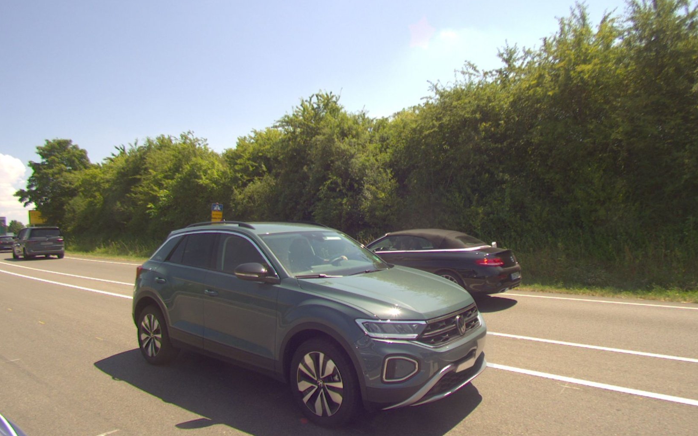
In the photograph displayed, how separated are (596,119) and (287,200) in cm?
1289

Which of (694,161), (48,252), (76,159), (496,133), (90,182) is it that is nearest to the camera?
(694,161)

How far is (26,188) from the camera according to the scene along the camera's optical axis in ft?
163

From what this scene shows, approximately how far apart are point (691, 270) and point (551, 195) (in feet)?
15.2

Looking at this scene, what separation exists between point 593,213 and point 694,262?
2.75 metres

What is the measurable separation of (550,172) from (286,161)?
1207 centimetres

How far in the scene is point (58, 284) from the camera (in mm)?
13002

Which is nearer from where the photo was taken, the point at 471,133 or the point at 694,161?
the point at 694,161

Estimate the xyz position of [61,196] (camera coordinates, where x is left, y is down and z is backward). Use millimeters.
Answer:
(32423, -2386, -49028)

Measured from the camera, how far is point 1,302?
988cm

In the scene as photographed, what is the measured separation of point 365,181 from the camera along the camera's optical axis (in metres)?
17.8

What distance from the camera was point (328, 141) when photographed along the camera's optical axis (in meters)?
18.0

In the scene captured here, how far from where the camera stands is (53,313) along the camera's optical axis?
8.08 meters

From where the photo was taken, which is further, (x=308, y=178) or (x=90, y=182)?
(x=90, y=182)

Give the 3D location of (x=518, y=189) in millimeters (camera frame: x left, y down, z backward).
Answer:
(-5492, -900, -13760)

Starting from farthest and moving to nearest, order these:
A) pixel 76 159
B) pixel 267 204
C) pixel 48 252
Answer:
pixel 76 159, pixel 48 252, pixel 267 204

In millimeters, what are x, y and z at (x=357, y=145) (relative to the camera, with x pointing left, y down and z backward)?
(-416, -3341, -20334)

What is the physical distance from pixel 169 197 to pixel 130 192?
34.5ft

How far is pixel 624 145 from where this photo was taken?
13779 mm

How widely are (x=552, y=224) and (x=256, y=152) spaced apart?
16496 mm

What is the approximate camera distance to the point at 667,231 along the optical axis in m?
11.1

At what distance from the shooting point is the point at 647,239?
11.3 metres
